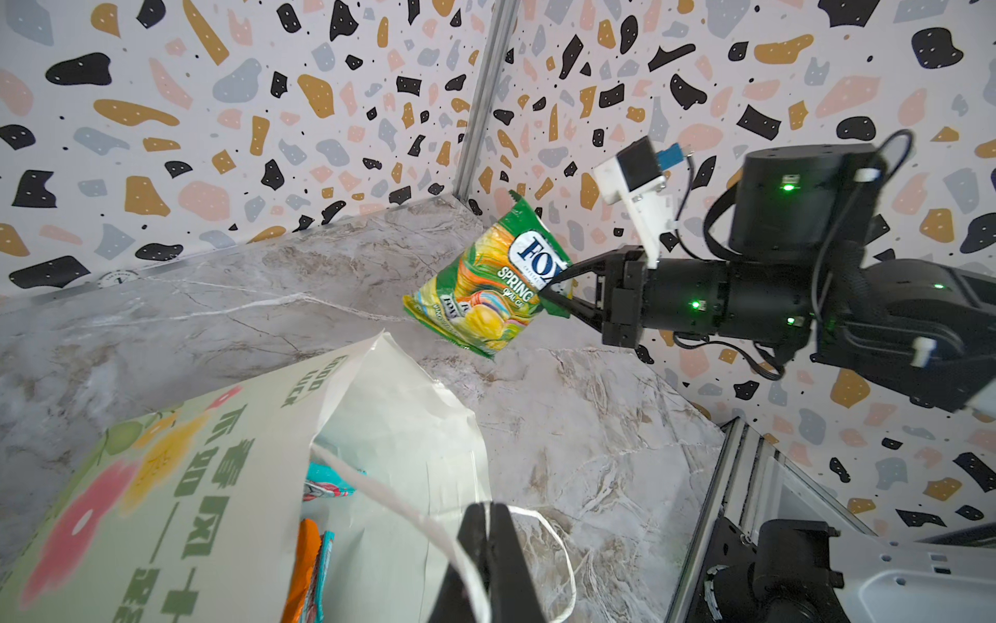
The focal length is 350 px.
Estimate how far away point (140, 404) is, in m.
0.355
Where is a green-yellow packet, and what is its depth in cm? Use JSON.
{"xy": [479, 301], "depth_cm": 32.4}
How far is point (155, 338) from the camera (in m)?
0.399
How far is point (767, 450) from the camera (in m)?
0.620
